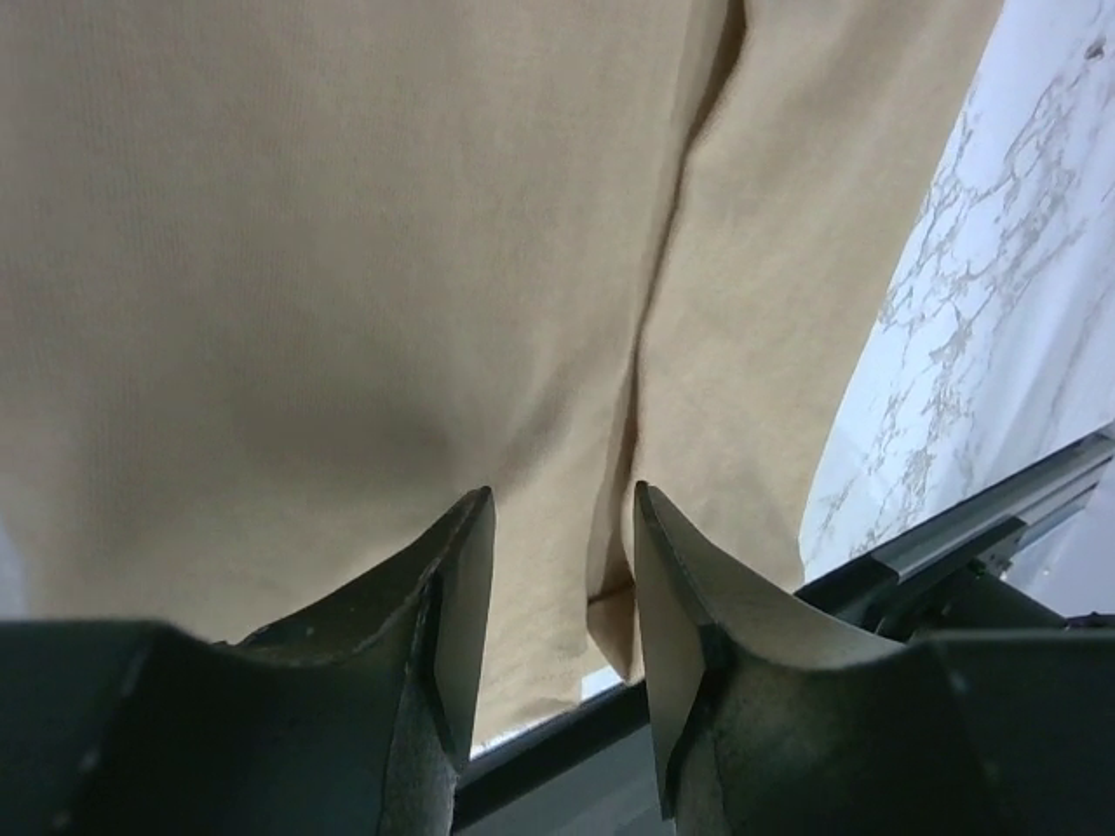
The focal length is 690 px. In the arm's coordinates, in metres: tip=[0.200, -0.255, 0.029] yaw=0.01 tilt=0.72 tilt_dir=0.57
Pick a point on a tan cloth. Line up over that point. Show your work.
Tan cloth: pixel (331, 248)
Where the gripper would land: (508, 464)
Offset right in the picture ≈ -0.033 m
Offset up in the picture ≈ 0.058 m
Picture right, in the arm's axes = (cos(yaw), sin(yaw)) = (cos(0.01), sin(0.01)) = (1.000, 0.010)
Picture up, in the arm's axes = (-sin(yaw), cos(yaw)) = (-0.010, 1.000)
Move = offset right × picture right + offset up × picture up = -0.033 × (1.000, 0.010) + 0.058 × (-0.010, 1.000) = (-0.034, 0.058) m
Target = tip + move = (0.200, -0.255) + (-0.034, 0.058) = (0.166, -0.197) m
Length of the move = √((-0.034)² + 0.058²) = 0.067 m
Lined up to begin with (within 0.02 m)? 0.067 ≥ 0.02, so no
